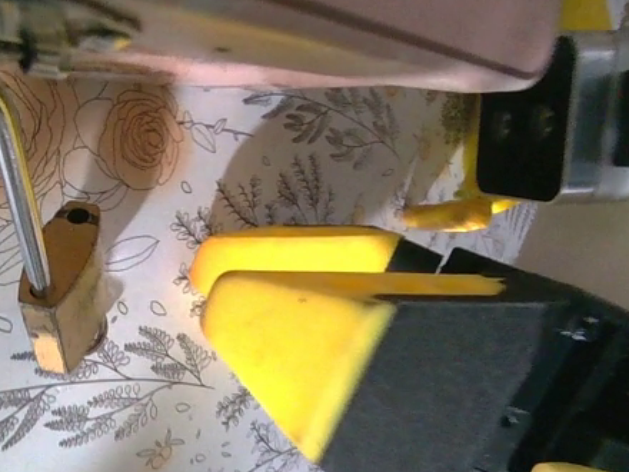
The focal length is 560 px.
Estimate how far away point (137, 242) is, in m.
0.156
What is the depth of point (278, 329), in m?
0.113
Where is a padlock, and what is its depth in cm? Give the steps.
Position in the image: (65, 321)
Edge pixels: (56, 213), (66, 373)
Size in the image = √((66 − 56)² + (373 − 213)²) = 160 px
Real size ≈ 3.6 cm
Distance = focal length × real size ÷ size in the image = 560 × 3.6 ÷ 160 = 12.6 cm
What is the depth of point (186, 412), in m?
0.185
